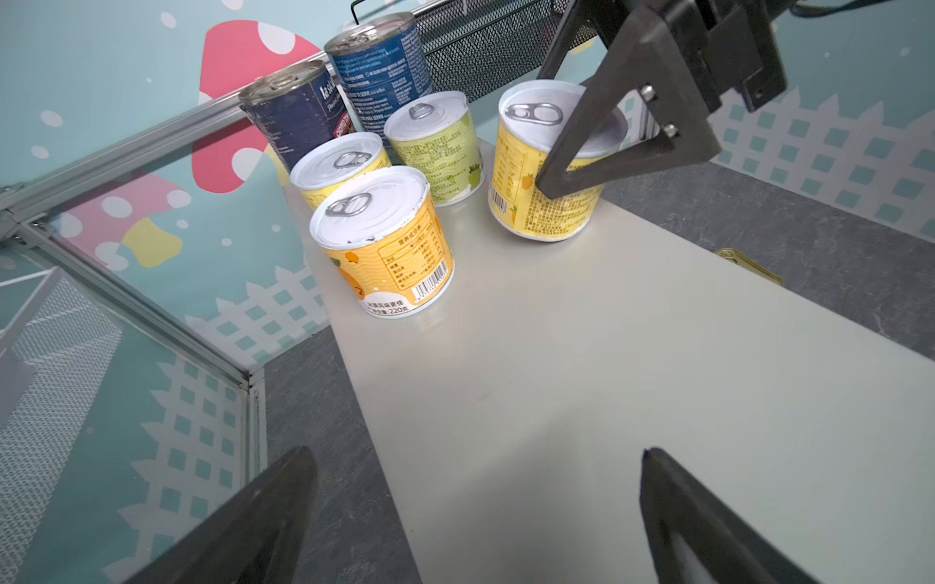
What vertical offset, in the gripper frame, lies between the silver pull-tab lid at [535, 100] and the gripper's approach axis, in centimetres?
9.0 cm up.
Which way should the end effector shift to line up with the silver pull-tab lid at [535, 100], left or right?
Right.
How far in front of the tool tip does the silver pull-tab lid at [535, 100] sit along the approach axis, ignoring sideways offset, in centimetres?
Approx. 15.8 cm.
